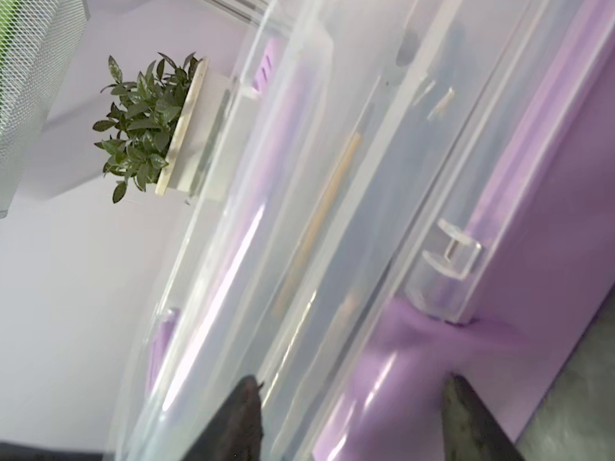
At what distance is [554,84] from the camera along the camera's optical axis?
0.225ft

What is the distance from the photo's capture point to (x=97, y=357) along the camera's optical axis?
0.59 metres

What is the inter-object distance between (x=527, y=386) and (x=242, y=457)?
9.1cm

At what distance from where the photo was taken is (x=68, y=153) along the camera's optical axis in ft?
1.82

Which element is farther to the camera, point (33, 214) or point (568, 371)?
point (33, 214)

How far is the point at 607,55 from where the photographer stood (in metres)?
0.06

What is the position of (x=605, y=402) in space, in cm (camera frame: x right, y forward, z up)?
(9.2, 11.7, -4.9)

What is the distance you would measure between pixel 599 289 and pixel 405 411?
0.239ft

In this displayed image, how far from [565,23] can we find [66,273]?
2.075ft

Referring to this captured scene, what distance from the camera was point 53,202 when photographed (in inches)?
21.91

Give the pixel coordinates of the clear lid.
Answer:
(390, 114)

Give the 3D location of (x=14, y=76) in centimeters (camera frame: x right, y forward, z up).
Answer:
(-30.8, 43.1, 15.5)

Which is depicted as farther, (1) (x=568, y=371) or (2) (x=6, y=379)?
(2) (x=6, y=379)

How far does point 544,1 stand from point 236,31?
621mm

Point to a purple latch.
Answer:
(390, 383)

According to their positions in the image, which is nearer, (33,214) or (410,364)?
(410,364)

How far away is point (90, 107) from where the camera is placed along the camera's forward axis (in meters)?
0.56

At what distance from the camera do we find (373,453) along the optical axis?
10.2cm

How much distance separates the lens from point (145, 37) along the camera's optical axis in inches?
22.45
